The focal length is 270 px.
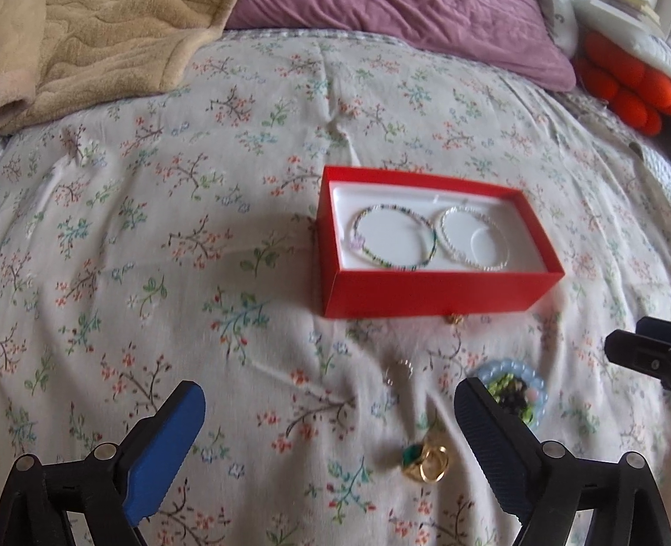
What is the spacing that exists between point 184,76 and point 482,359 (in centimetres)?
46.8

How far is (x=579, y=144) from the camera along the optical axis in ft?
1.28

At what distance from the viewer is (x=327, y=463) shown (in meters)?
0.17

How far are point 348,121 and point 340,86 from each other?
5.9 cm

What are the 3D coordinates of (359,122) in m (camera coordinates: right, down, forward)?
(0.027, -0.170, 0.338)

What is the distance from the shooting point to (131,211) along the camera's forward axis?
0.834 ft

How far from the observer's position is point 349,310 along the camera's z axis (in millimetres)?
213

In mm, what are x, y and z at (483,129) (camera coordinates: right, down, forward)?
(201, -198, 378)

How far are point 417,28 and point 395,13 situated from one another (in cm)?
5.1

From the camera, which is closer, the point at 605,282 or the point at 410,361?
the point at 410,361

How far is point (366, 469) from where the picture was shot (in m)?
0.17

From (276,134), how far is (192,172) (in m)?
0.10

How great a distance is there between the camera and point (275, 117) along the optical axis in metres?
0.34

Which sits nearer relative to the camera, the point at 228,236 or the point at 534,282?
the point at 534,282

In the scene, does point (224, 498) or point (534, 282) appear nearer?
point (224, 498)

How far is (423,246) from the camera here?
0.22 meters

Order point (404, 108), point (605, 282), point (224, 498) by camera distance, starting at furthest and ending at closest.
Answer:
1. point (404, 108)
2. point (605, 282)
3. point (224, 498)

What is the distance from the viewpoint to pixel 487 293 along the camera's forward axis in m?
0.21

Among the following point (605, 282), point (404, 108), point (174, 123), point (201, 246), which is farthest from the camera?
point (404, 108)

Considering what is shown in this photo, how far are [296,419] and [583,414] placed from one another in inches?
9.33

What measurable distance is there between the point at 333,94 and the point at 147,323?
31.8 cm

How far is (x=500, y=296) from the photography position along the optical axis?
217mm

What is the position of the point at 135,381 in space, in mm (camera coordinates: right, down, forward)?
(-132, 70, 176)
